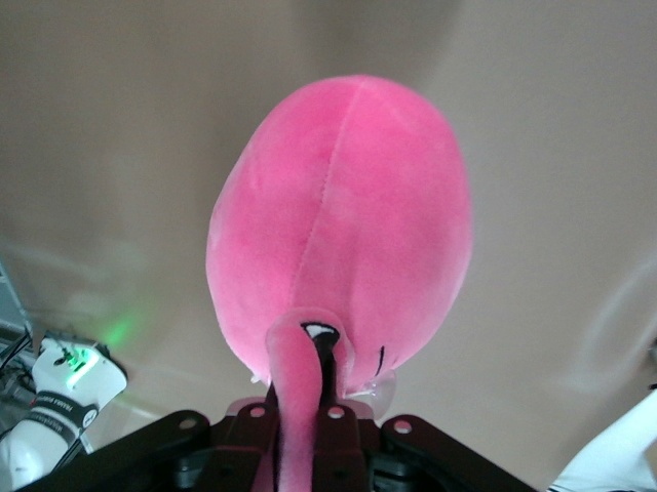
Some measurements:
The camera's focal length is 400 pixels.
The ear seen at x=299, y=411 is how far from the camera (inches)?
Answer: It's 4.5 inches away.
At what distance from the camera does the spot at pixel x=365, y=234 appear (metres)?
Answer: It's 0.156 metres away.
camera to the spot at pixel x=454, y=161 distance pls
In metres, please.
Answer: I'd say 0.180 metres.
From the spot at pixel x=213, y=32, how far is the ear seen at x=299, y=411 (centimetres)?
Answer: I get 45.1 centimetres.
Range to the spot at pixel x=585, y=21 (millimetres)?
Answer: It's about 352 millimetres away.
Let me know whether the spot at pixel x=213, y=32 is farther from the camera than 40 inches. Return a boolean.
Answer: False
